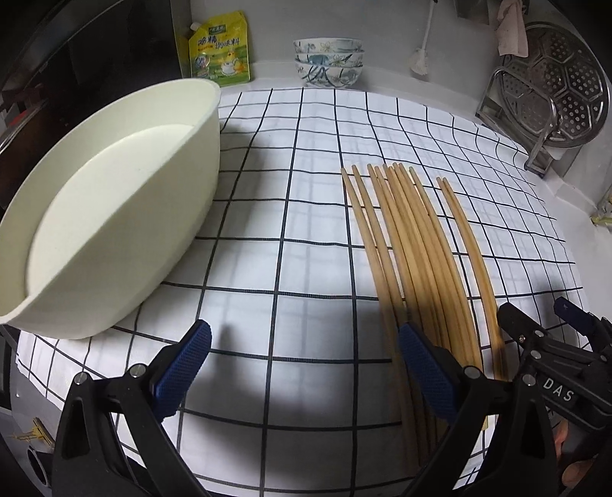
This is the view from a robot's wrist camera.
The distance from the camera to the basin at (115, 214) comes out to 7 cm.
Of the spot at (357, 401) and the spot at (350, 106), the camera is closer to the spot at (357, 401).
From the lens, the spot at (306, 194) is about 19 cm away.
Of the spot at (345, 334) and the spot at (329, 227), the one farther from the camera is the spot at (329, 227).
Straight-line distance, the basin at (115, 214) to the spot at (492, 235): 28 cm.
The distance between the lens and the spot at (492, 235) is 18 cm.
